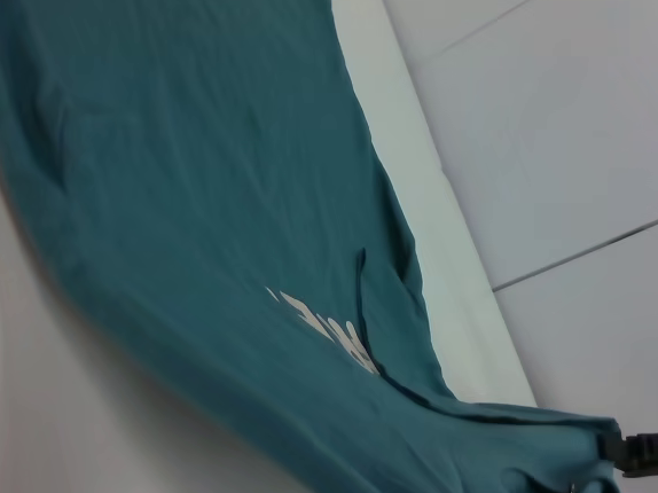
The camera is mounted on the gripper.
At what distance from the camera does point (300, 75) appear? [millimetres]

648 mm

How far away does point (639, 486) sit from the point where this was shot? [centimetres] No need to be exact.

88 cm

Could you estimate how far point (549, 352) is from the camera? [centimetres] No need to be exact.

94 cm

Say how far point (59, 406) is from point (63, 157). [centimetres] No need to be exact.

11 cm

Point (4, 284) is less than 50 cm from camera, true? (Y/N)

Y

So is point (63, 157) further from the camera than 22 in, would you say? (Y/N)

N

